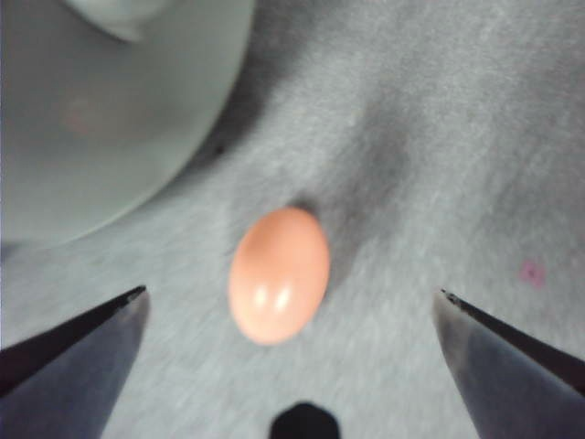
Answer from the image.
<question>what is distance of the point at x=348, y=157 to the camera</question>
<answer>0.202 metres</answer>
<question>From this vantage point, how far off is the point at x=32, y=119?</question>
<answer>0.113 metres</answer>
<question>How far is it from the point at x=32, y=119 over to the point at x=175, y=105?</question>
<answer>0.054 metres</answer>
<question>how far between the point at x=356, y=61 and the point at x=348, y=157</question>
<answer>0.047 metres</answer>
<question>Between the point at x=356, y=61 and the point at x=13, y=413, which is at greater depth?</question>
<answer>the point at x=356, y=61</answer>
